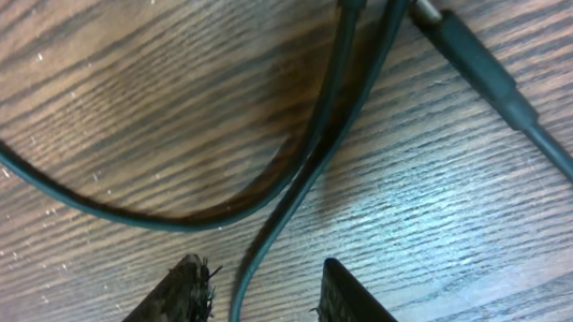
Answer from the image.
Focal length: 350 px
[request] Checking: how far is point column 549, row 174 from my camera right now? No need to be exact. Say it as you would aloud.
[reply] Ten centimetres.
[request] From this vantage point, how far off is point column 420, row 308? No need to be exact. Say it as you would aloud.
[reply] Twelve centimetres.
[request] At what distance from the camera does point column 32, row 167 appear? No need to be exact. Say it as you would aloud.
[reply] Twelve centimetres.
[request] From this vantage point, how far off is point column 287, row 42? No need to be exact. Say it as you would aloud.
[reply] Nine centimetres.
